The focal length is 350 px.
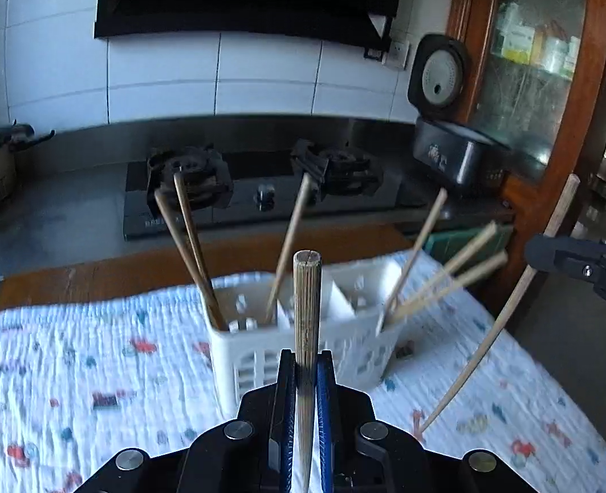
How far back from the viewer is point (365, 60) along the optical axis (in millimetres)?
1097

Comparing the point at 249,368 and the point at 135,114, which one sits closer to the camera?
the point at 249,368

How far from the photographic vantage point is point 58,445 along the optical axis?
25.7 centimetres

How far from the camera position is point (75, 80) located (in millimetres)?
767

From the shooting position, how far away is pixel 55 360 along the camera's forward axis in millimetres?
347

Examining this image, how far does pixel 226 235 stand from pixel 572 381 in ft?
5.610

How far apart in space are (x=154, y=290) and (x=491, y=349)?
51.2 centimetres

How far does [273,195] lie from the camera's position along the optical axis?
2.604 ft

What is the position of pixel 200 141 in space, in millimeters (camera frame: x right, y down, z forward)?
(-311, -325, 1016)

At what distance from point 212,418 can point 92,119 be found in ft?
3.044

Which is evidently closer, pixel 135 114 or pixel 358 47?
pixel 135 114

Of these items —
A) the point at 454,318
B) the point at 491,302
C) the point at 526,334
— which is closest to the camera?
the point at 454,318

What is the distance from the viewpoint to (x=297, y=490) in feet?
0.882

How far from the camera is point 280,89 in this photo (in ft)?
3.455

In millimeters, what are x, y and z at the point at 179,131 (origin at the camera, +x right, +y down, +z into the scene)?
(-370, -349, 974)

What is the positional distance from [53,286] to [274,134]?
830 millimetres

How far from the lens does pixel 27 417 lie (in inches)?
10.67

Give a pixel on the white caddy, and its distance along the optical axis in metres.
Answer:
(257,345), 0.264 metres
